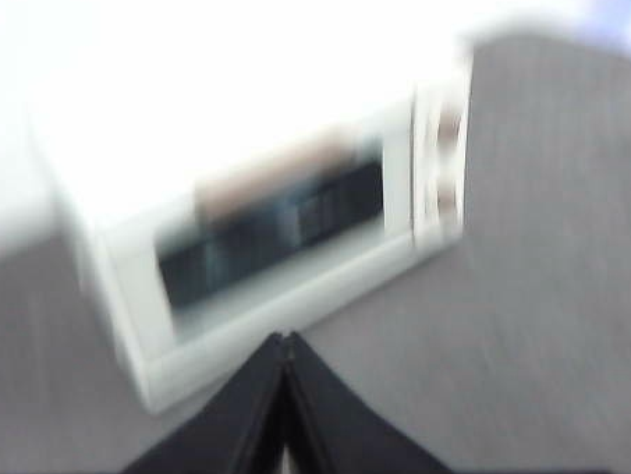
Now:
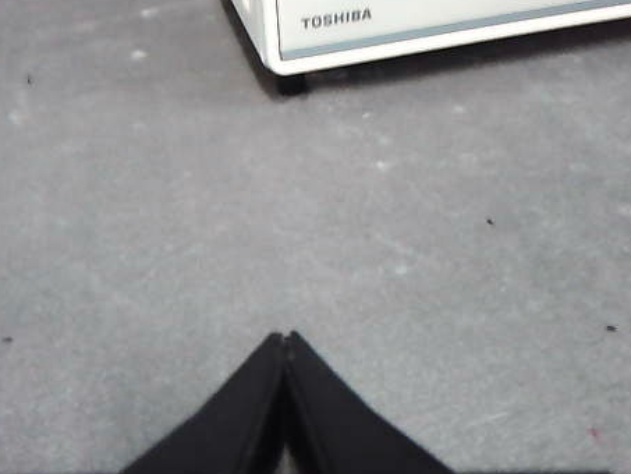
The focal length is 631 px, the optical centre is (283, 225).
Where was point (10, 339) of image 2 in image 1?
out of view
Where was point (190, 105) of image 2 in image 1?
[86, 398]
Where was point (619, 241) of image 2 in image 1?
hidden
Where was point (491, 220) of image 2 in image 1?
hidden
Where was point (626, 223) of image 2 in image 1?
hidden
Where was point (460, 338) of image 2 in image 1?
out of view
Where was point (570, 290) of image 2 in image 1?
out of view
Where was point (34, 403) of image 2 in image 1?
out of view
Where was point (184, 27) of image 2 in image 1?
[64, 314]
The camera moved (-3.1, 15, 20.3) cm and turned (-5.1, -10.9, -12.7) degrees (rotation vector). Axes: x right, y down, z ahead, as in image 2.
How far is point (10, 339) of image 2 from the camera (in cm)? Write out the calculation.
Same point in image 1: out of view, so can't triangulate
Depth by eye ≈ 25.9 cm
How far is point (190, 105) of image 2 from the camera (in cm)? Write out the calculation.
Same point in image 1: (86, 398)
Lens distortion: small
With the camera's turn undone = (86, 398) rotated by (5.1, 10.9, 12.7) degrees = (188, 302)
Parallax in y = 302 - 105 = 197 px
Pixels from centre = 302 - 225 = 77 px
Depth = (focal length * move down - pixels from centre * move ahead) / parallax = (631 * 15 - 77 * 20.3) / 197 = (9465 - 1563.1) / 197 = 7901.9 / 197 = 40.1 cm
